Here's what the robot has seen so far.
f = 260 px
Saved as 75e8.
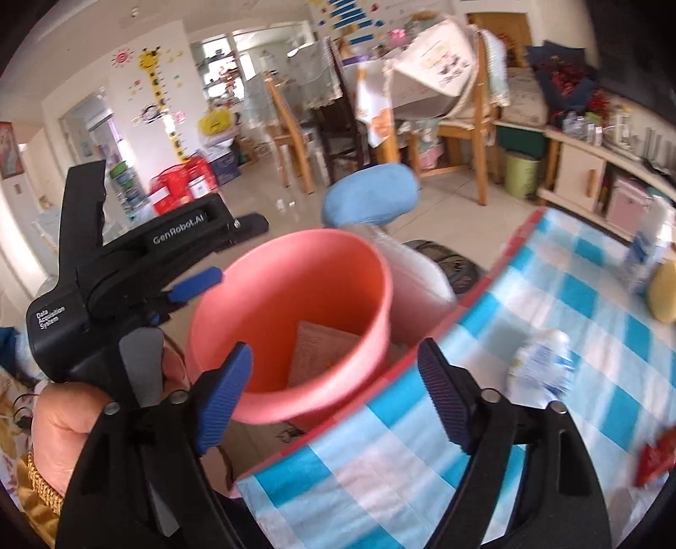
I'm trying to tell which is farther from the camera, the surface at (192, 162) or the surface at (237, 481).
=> the surface at (192, 162)
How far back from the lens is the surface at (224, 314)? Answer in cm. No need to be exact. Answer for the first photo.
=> roughly 29 cm
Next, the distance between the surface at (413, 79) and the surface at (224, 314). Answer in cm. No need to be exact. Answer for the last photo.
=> roughly 110 cm
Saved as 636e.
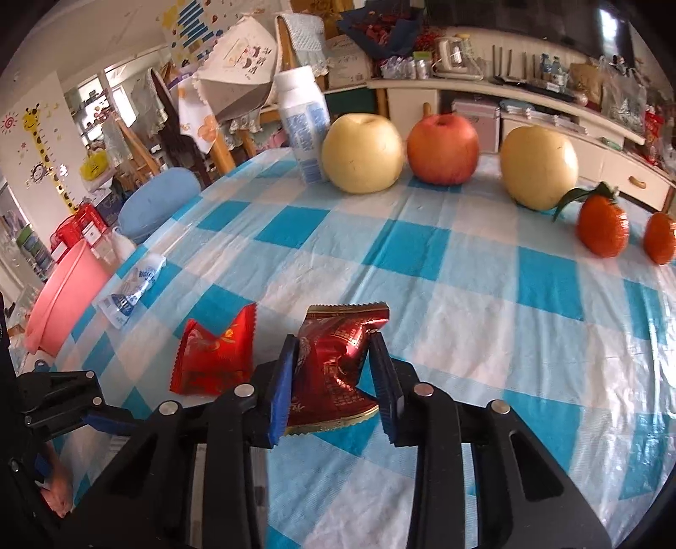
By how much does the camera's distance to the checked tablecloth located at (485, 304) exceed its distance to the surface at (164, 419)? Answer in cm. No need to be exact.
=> roughly 8 cm
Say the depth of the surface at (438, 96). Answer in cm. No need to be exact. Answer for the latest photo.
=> roughly 90 cm
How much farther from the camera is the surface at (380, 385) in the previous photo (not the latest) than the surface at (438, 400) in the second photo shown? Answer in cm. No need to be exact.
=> 13 cm
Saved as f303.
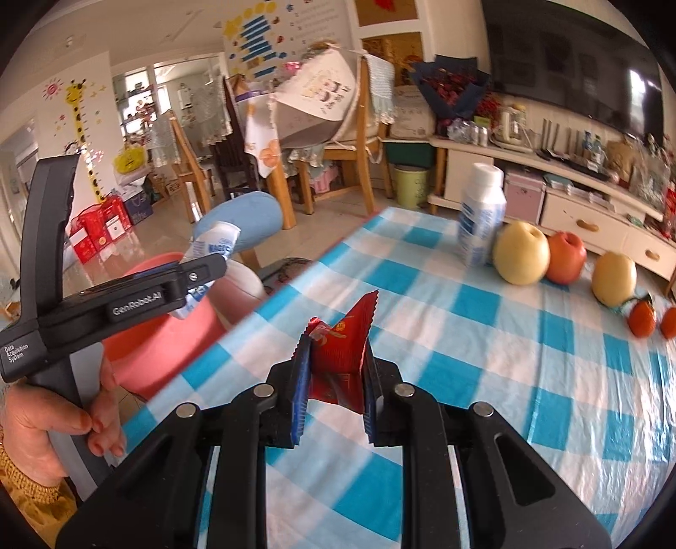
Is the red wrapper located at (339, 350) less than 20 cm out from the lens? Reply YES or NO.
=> YES
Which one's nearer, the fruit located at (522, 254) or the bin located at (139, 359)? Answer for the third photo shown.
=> the bin
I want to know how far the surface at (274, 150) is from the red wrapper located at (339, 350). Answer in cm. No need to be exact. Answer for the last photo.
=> roughly 131 cm
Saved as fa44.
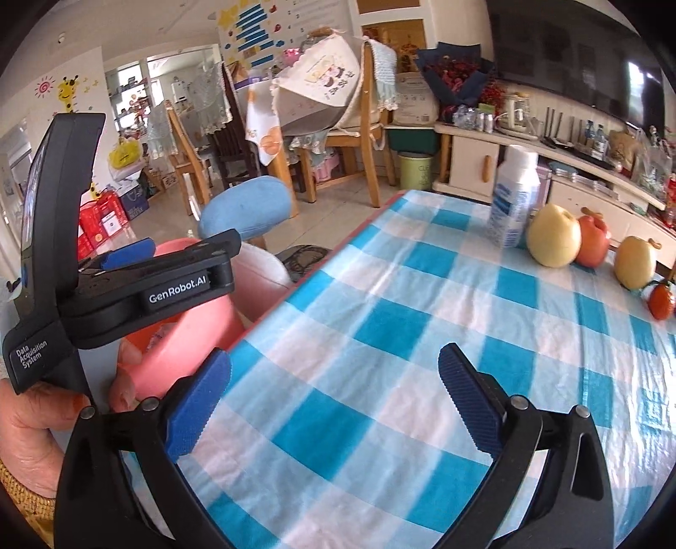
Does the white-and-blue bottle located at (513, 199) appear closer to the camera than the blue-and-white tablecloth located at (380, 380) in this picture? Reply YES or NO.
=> NO
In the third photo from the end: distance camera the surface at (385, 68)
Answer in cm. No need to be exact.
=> roughly 88 cm
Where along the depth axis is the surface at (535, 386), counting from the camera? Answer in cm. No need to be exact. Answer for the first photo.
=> roughly 14 cm
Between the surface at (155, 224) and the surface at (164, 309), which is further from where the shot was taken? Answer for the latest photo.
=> the surface at (155, 224)
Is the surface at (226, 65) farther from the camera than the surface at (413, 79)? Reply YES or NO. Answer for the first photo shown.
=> YES
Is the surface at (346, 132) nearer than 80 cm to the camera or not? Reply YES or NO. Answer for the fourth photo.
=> NO
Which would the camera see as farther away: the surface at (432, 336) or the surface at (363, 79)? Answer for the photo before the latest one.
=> the surface at (363, 79)
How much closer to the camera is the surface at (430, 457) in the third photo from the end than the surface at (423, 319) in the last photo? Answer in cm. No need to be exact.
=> 18 cm
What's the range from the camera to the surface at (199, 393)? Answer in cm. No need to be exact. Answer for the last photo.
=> roughly 8 cm
